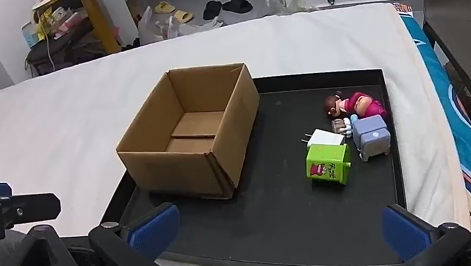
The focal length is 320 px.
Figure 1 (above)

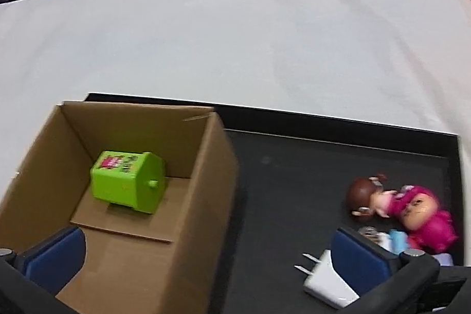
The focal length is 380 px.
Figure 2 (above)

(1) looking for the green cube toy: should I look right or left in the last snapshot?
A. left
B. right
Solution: A. left
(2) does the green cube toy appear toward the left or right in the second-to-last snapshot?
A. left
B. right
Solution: B. right
